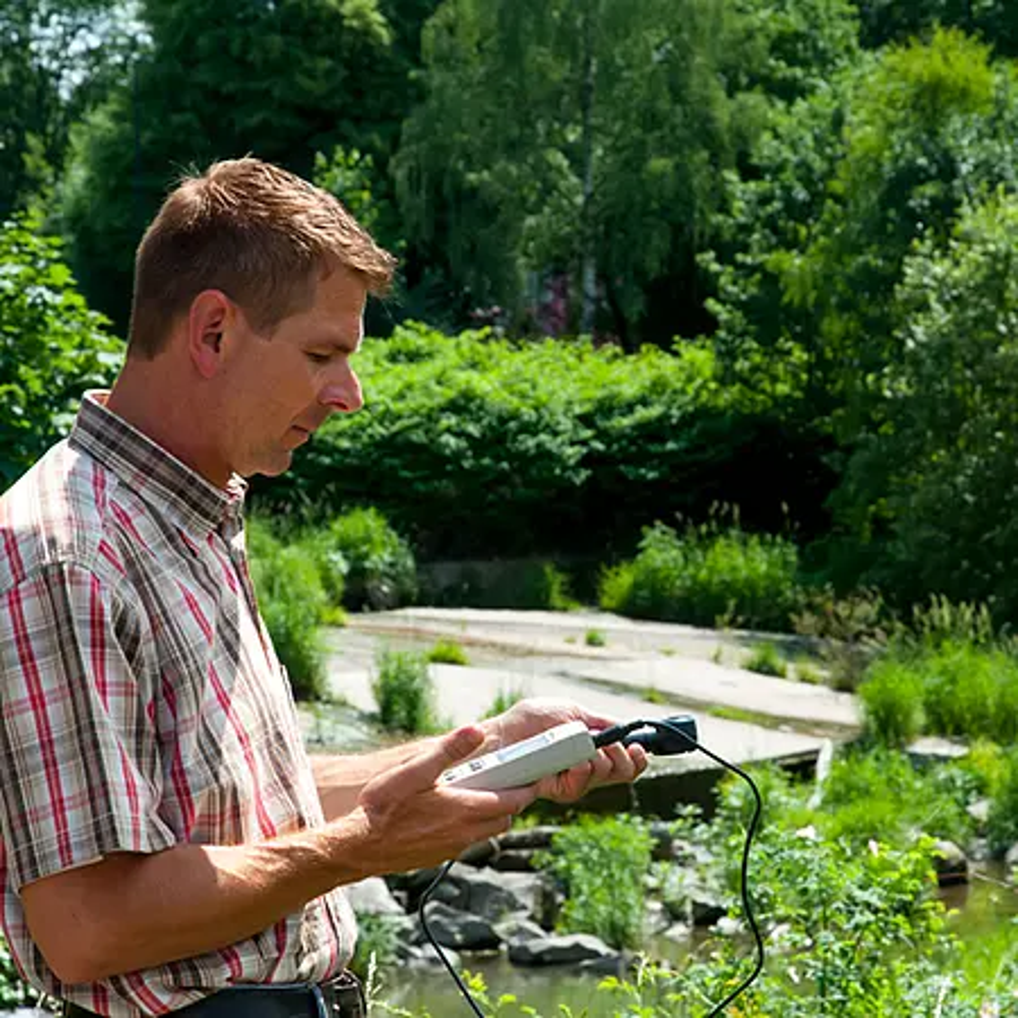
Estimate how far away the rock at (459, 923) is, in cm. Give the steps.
Edge pixels: (426, 920), (500, 944)
Real size ≈ 32.5 cm
Apparent size = √((500 - 426)² + (944 - 920)²) = 78 px
Focal length ≈ 2050 px
Depth = focal length × real size / apparent size = 2050 × 32.5 / 78 = 854.2 cm
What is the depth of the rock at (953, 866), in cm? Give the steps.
Edge pixels: (948, 840), (948, 887)
Real size ≈ 20.7 cm
Apparent size = 887 - 840 = 47 px
Depth = focal length × real size / apparent size = 2050 × 20.7 / 47 = 902.9 cm
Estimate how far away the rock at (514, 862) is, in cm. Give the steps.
Edge pixels: (491, 863), (534, 862)
Real size ≈ 20.1 cm
Apparent size = √((534 - 491)² + (863 - 862)²) = 43 px
Depth = focal length × real size / apparent size = 2050 × 20.1 / 43 = 958.3 cm
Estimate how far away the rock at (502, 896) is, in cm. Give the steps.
Edge pixels: (450, 876), (541, 883)
Real size ≈ 39.7 cm
Apparent size = √((541 - 450)² + (883 - 876)²) = 91 px
Depth = focal length × real size / apparent size = 2050 × 39.7 / 91 = 894.3 cm
